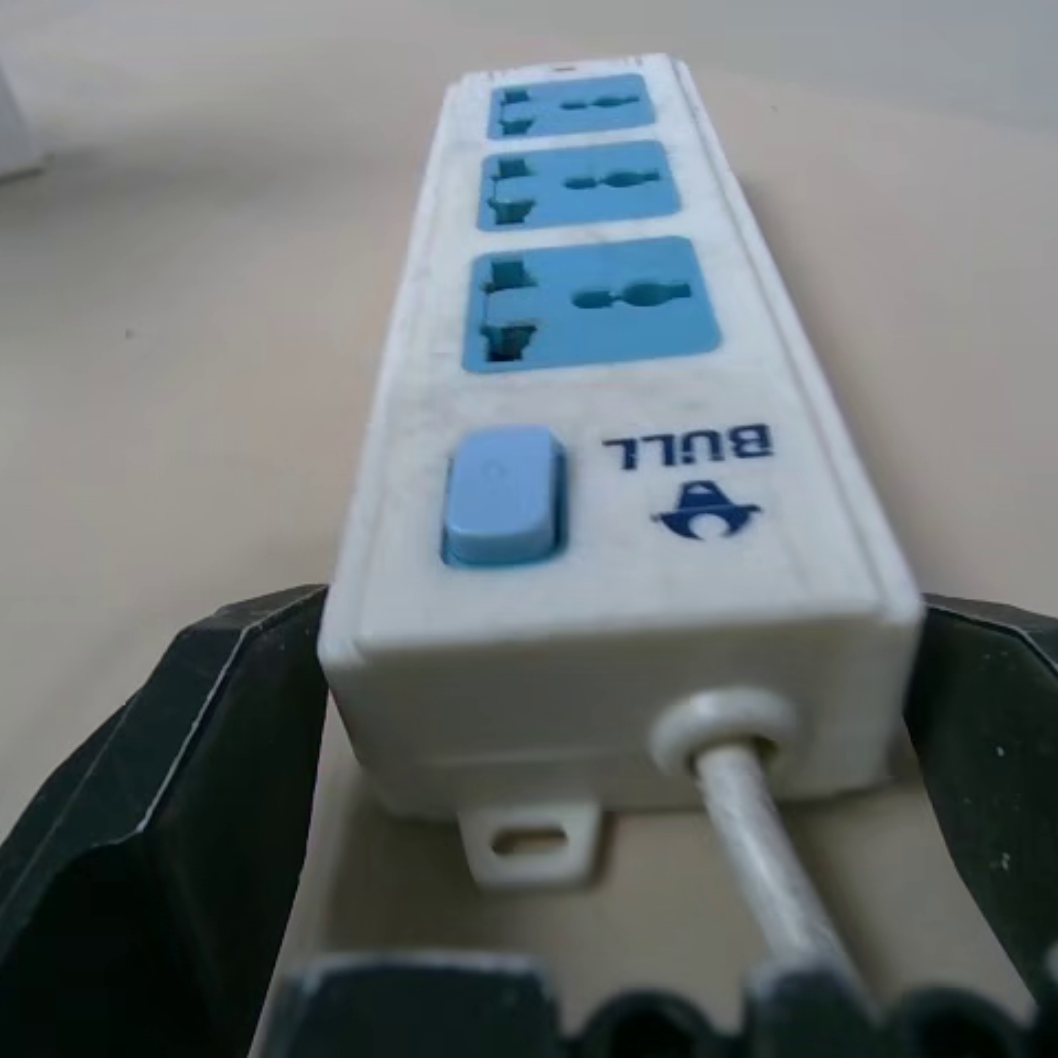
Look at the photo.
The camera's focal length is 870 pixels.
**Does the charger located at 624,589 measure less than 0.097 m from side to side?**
Yes.

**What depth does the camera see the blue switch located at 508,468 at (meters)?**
About 0.088 m.

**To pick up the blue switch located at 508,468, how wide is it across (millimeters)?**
Around 11 mm, I'd say.

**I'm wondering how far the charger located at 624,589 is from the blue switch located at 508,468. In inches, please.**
Estimated: 0.7 in.

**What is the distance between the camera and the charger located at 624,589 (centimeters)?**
Close to 7.9 cm.

